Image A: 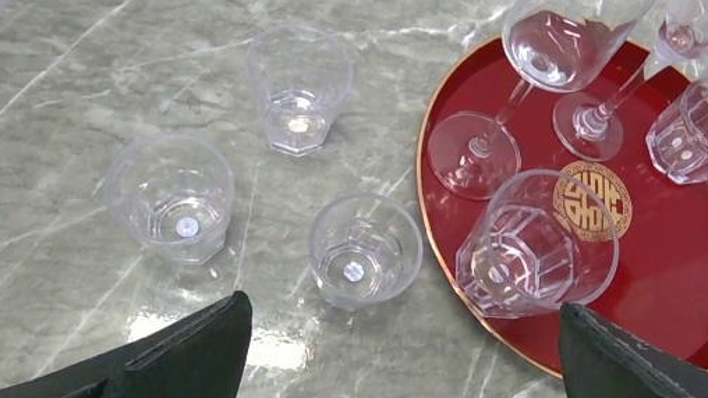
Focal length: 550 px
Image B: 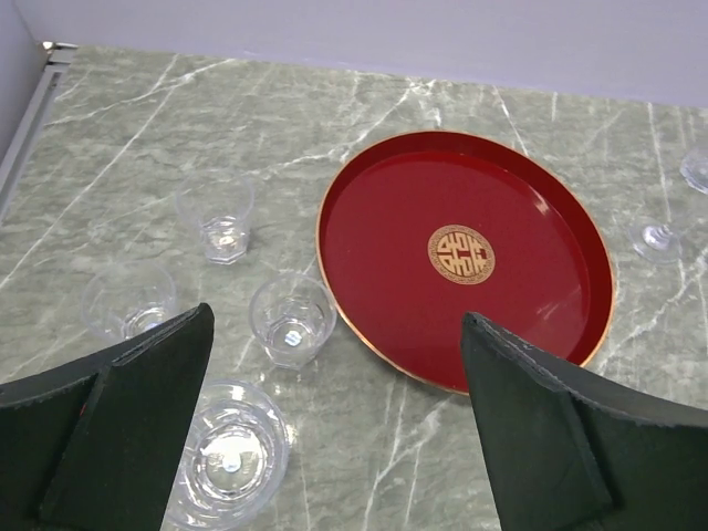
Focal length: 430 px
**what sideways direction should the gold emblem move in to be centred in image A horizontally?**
left

